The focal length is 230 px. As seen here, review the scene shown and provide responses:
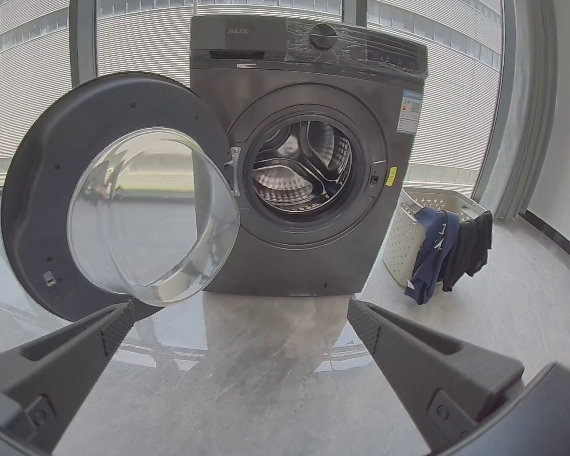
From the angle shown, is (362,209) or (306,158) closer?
(362,209)

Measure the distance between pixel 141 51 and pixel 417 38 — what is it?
5.391 feet

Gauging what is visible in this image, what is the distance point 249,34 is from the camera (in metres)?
0.369

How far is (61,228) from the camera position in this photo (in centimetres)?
20.2

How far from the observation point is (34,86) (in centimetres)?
69.9

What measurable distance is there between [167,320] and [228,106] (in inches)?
26.32

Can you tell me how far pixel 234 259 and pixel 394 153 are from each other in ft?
1.808

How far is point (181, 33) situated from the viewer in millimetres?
828

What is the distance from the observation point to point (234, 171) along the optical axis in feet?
1.806

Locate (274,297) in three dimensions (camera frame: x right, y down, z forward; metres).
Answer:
(-0.034, 0.250, 0.823)

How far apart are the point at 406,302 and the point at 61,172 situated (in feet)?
3.534

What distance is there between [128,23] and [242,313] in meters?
1.526

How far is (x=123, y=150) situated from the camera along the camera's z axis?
246mm

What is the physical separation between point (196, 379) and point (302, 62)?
0.822 meters

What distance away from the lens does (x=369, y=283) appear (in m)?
0.952

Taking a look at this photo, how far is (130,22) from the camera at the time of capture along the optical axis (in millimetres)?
719

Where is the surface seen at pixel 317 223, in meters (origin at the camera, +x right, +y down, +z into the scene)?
(0.094, -0.011, 0.670)

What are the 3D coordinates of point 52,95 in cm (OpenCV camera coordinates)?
(-139.9, -77.9, 77.4)

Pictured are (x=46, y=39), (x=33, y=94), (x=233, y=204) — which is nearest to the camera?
(x=233, y=204)

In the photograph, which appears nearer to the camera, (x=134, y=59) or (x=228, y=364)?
(x=228, y=364)

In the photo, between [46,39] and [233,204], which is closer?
[233,204]

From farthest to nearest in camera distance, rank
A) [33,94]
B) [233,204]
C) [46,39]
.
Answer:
1. [33,94]
2. [46,39]
3. [233,204]

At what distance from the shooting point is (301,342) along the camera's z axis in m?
0.694
